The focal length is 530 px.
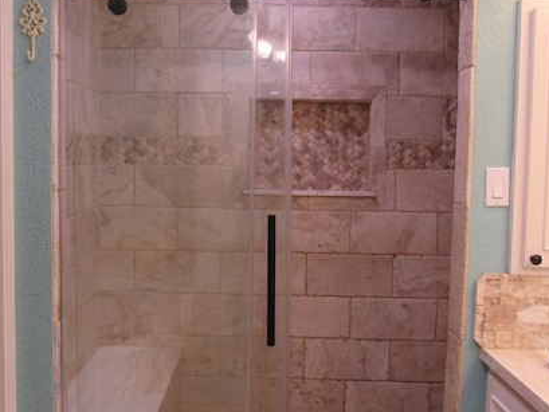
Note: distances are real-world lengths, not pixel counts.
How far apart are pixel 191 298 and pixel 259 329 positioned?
0.27 m

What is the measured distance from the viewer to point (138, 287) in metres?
1.93

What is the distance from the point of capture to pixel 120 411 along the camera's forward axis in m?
1.92

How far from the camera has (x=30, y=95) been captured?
1.61 meters

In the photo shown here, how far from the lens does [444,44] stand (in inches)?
109

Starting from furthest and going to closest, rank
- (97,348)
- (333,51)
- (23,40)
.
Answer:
(333,51)
(97,348)
(23,40)

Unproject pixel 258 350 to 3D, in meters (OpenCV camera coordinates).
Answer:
(-0.06, 0.53, 1.94)

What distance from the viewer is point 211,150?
6.16ft

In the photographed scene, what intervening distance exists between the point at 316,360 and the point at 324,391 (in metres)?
0.18

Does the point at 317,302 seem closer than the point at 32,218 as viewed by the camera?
No

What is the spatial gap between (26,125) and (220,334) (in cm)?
99

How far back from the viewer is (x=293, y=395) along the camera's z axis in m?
2.89

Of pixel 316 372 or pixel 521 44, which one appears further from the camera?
pixel 316 372

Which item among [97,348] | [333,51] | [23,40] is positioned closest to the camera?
[23,40]

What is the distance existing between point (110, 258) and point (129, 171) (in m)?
0.33

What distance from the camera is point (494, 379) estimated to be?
1.66 m

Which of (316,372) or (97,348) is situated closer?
(97,348)

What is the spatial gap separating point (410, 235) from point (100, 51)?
180cm

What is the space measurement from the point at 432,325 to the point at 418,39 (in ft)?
4.92

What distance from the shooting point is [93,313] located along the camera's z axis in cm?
188

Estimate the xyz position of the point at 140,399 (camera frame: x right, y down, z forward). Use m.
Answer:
(-0.50, 0.71, 1.93)

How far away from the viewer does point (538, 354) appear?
1673 mm

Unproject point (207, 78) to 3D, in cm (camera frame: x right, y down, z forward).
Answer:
(-24, -45, 184)
